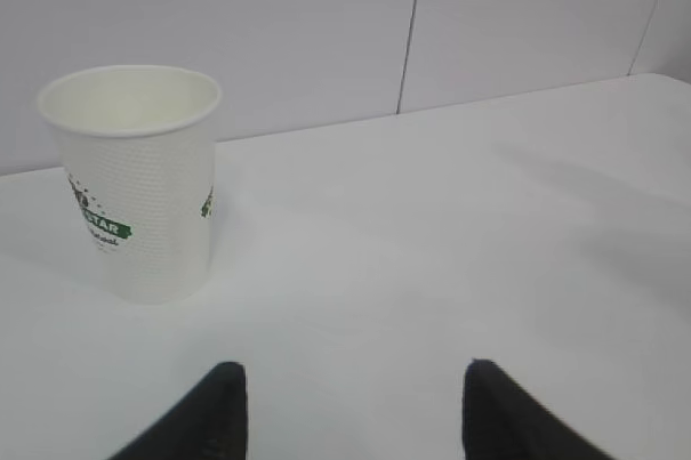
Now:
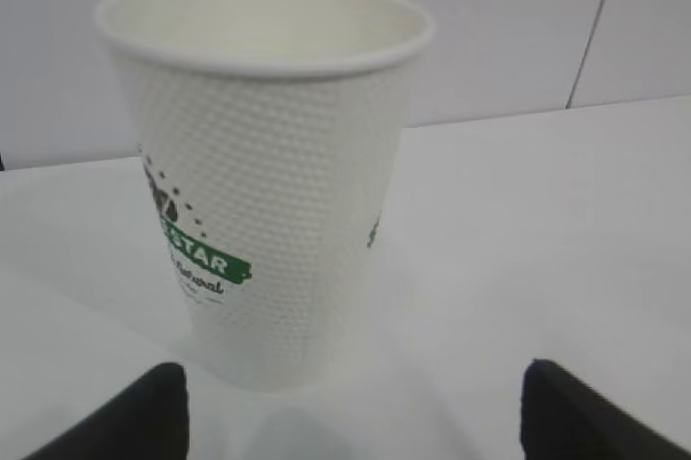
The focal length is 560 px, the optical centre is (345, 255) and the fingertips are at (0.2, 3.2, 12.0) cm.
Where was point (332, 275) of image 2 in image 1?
[180, 232]
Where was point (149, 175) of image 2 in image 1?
[71, 182]
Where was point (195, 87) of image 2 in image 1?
[89, 142]
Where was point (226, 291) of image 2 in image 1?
[120, 243]
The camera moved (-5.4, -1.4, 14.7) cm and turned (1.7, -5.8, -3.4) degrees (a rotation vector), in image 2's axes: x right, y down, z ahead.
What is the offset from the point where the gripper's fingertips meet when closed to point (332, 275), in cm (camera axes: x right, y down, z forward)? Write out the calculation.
In image 1: (180, 232)
Lens distortion: small
Without the rotation = (180, 232) rotated by (-1.7, 5.8, 3.4) degrees = (241, 241)
Parallax in x = 241 - 332 = -91 px
Pixels from centre = 241 - 345 = -104 px
Depth = (focal length * move right - pixels from centre * move ahead) / parallax = (560 * (-5.4) - (-104) * 14.7) / (-91) = (-3024 - (-1528.8)) / (-91) = -1495.2 / (-91) = 16.4 cm
Right of the camera = (x - centre x) * depth / focal length = (332 - 345) * 16.4 / 560 = -0.4 cm
Down from the camera = (y - centre y) * depth / focal length = (275 - 255) * 16.4 / 560 = 0.6 cm
Offset = (right, down, depth) - fingertips = (-0.4, 0.6, 16.4) - (0.2, 3.2, 12.0) = (-0.6, -2.6, 4.4) cm
Between the fingers? no
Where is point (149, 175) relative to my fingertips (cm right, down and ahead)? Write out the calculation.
In image 1: (71, 182)
Lens distortion: small
Without the rotation = (71, 182) rotated by (-1.7, 5.8, 3.4) degrees = (143, 188)
Parallax in y = 188 - 175 = 13 px
Pixels from centre = 188 - 255 = -67 px
Depth = (focal length * move down - pixels from centre * move ahead) / parallax = (560 * (-1.4) - (-67) * 14.7) / 13 = (-784 - (-984.9)) / 13 = 200.9 / 13 = 15.5 cm
Right of the camera = (x - centre x) * depth / focal length = (149 - 345) * 15.5 / 560 = -5.4 cm
Down from the camera = (y - centre y) * depth / focal length = (175 - 255) * 15.5 / 560 = -2.2 cm
Offset = (right, down, depth) - fingertips = (-5.4, -2.2, 15.5) - (0.2, 3.2, 12.0) = (-5.6, -5.4, 3.5) cm
Between the fingers? no
